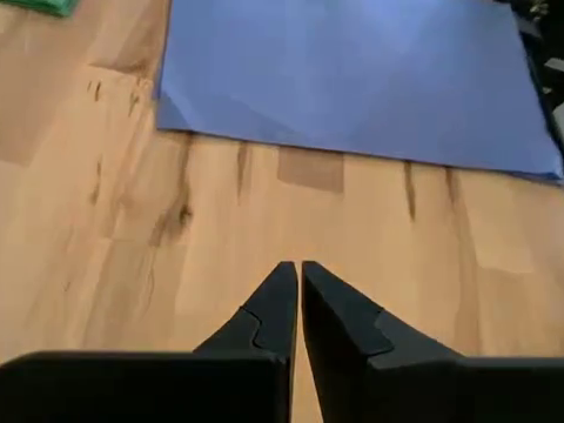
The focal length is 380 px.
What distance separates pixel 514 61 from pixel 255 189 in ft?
1.00

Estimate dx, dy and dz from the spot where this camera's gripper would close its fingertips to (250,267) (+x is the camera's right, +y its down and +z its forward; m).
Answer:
(-0.018, 0.009, 0.088)

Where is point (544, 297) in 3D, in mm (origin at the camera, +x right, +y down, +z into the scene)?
(163, 54, 247)

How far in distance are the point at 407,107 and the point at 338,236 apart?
0.14 metres

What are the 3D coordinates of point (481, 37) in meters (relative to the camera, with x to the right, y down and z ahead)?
(0.189, -0.167, 0.378)

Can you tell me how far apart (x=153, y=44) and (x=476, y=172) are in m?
0.24

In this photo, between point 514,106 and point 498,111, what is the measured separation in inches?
0.83

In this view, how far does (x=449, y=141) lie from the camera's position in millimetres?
292

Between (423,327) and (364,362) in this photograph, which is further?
(423,327)

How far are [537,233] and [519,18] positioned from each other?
267 millimetres

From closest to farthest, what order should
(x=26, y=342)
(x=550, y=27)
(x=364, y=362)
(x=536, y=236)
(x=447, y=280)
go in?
(x=364, y=362) < (x=26, y=342) < (x=447, y=280) < (x=536, y=236) < (x=550, y=27)

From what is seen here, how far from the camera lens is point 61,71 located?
22.0cm

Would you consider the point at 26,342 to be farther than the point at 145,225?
No

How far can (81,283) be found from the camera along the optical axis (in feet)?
0.55

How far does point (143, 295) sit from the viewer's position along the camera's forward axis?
17.4 centimetres

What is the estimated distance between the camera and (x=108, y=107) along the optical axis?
218mm

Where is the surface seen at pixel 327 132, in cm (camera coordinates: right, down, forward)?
(3.0, -5.3, 26.0)

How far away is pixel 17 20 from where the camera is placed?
0.749 feet

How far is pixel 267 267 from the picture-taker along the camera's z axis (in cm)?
20.0

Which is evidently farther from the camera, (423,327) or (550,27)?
(550,27)

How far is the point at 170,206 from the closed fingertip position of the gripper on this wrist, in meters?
0.11

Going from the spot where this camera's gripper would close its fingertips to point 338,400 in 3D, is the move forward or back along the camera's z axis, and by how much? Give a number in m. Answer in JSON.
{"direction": "back", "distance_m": 0.045}

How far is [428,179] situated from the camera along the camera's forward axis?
26.7cm

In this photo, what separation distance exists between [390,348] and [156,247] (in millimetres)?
149

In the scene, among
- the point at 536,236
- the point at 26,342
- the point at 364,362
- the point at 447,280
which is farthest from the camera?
the point at 536,236

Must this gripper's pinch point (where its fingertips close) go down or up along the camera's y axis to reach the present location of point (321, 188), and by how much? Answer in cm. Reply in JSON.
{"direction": "up", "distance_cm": 3.4}

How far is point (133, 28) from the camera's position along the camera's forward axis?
0.25 m
